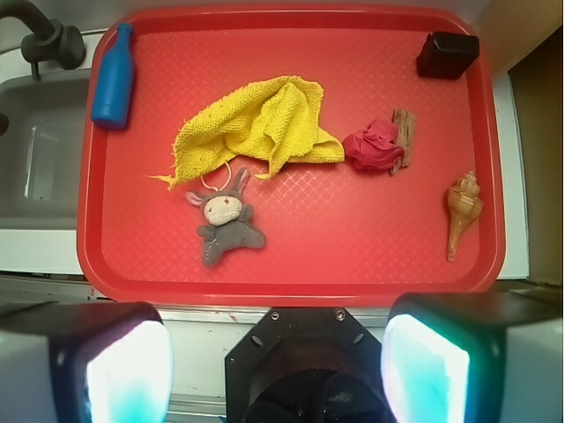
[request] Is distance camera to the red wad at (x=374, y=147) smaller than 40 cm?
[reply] Yes
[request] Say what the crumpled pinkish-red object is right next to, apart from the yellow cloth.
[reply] It is right next to a rough brown piece that looks like wood or bark.
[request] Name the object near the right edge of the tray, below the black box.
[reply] It is a tan spiral seashell.
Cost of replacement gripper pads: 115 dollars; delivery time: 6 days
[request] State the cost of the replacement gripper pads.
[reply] 115 dollars
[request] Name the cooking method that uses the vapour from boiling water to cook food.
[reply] Steaming
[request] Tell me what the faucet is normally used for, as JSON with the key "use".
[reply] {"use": "running water into a sink"}
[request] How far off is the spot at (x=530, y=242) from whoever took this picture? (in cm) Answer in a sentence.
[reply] The camera depth at the spot at (x=530, y=242) is 27.8 cm.
